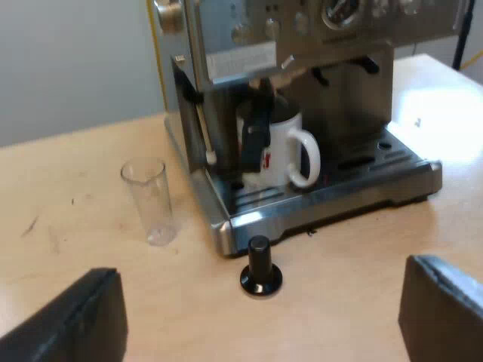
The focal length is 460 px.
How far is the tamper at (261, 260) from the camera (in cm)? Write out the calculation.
Real span ≈ 7.2 cm
Edges: (261, 235), (261, 296)
Span in the image = 296 - 235 = 61 px
Depth = focal length · real span / span in the image = 460 · 7.2 / 61 = 54.3 cm
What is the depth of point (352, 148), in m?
0.642
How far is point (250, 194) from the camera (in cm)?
57.5
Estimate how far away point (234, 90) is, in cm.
55.9
